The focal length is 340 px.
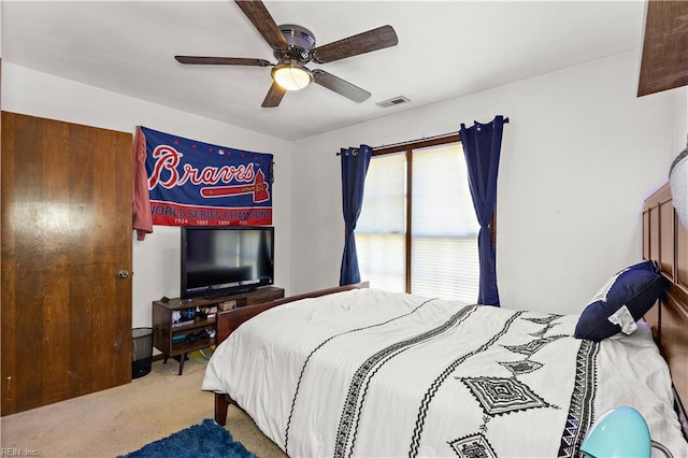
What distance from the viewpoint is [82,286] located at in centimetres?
274

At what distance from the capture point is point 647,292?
4.86 ft

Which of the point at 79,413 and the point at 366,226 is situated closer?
the point at 79,413

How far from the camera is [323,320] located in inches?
81.0

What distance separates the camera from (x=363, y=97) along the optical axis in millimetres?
2518

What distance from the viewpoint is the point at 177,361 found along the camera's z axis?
11.1ft

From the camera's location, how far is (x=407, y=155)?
370cm

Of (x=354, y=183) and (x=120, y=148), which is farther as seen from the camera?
(x=354, y=183)

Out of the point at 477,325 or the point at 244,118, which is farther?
the point at 244,118

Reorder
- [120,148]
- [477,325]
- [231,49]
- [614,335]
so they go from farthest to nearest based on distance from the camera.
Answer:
[120,148] → [231,49] → [477,325] → [614,335]

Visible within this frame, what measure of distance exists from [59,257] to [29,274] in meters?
0.21

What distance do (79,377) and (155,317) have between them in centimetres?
74

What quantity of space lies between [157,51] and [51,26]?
59 centimetres

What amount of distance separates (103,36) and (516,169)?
3249mm

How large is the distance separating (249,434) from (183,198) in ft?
8.17

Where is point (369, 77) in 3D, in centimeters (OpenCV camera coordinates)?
(21, -126, 288)

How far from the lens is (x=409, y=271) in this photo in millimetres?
3674

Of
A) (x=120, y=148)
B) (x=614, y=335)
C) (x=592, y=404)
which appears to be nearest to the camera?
(x=592, y=404)

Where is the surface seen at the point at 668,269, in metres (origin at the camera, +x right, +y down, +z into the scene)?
(1.38, 0.17, 1.47)

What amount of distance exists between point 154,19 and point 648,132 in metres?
3.36

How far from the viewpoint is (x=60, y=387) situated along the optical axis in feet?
8.60

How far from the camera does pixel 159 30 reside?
2.21 metres

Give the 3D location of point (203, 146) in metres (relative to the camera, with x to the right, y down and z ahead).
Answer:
(-1.57, -0.92, 3.85)
